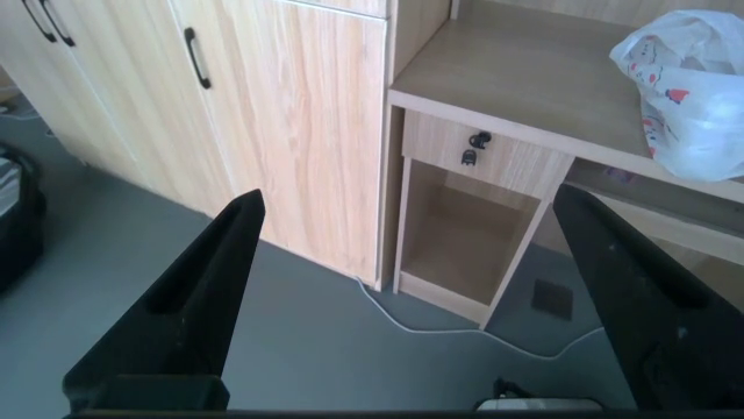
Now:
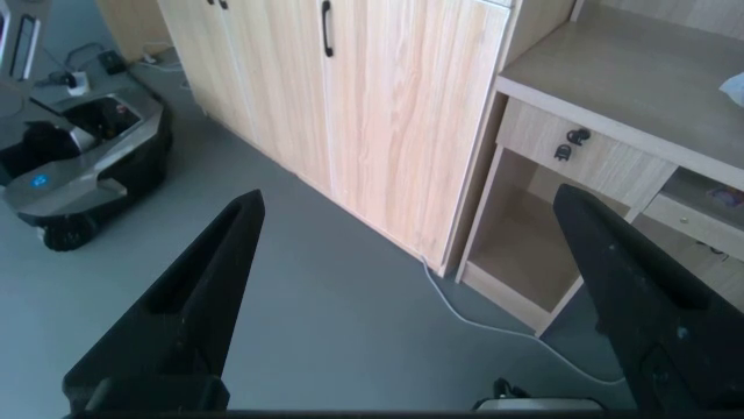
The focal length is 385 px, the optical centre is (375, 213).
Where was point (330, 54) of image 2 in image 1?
[207, 85]
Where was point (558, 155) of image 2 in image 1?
[465, 160]
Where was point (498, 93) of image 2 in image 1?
[393, 107]
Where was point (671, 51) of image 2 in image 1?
[548, 40]
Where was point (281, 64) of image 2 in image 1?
[156, 101]
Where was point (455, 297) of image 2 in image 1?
[396, 309]
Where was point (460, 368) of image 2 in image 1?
[415, 382]
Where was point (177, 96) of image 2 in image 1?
[43, 146]
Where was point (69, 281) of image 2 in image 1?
out of view
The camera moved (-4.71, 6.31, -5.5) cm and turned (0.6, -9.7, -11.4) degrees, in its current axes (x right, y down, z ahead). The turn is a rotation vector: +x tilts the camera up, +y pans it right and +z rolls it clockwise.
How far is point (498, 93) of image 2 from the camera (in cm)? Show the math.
In image 1: (393, 107)
Lens distortion: small
With the camera's turn undone = (393, 107) rotated by (-0.6, 9.7, 11.4) degrees = (480, 121)
Shift in y = 121 - 93 = 28 px
Pixels from centre = 121 - 213 = -92 px
Depth = (focal length * move down - pixels from centre * move ahead) / shift = (385 * 6.31 - (-92) * (-5.5)) / 28 = (2429.35 - 506) / 28 = 1923.35 / 28 = 68.7 cm
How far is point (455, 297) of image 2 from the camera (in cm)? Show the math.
In image 1: (396, 309)
Lens distortion: small
With the camera's turn undone = (396, 309) rotated by (-0.6, 9.7, 11.4) degrees = (442, 324)
Shift in y = 324 - 297 = 27 px
Pixels from centre = 324 - 213 = 111 px
Depth = (focal length * move down - pixels from centre * move ahead) / shift = (385 * 6.31 - 111 * (-5.5)) / 27 = (2429.35 - (-610.5)) / 27 = 3039.85 / 27 = 112.6 cm
